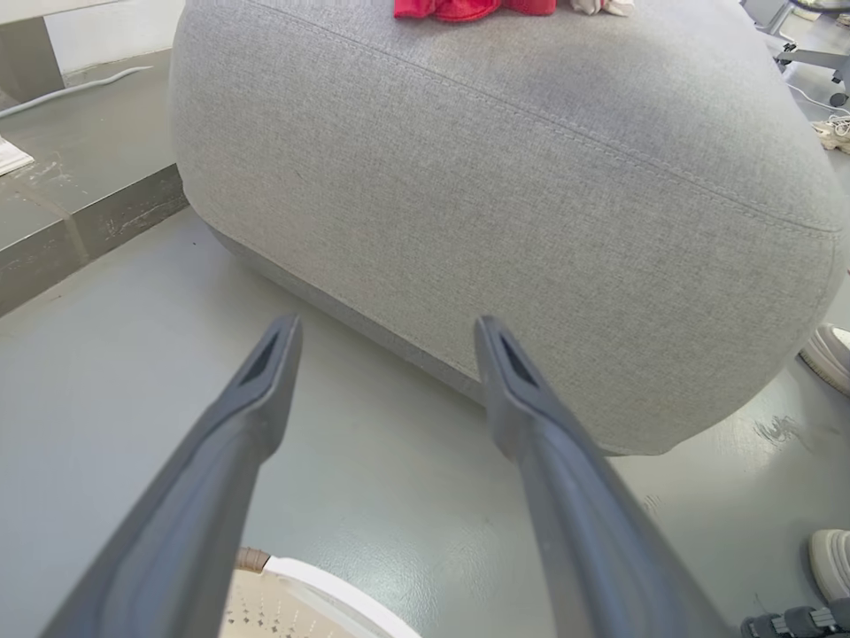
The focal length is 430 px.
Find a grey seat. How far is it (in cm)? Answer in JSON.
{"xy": [528, 169], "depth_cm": 26.9}
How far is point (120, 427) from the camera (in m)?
0.397
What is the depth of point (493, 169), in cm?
27.5
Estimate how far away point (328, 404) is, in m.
0.454
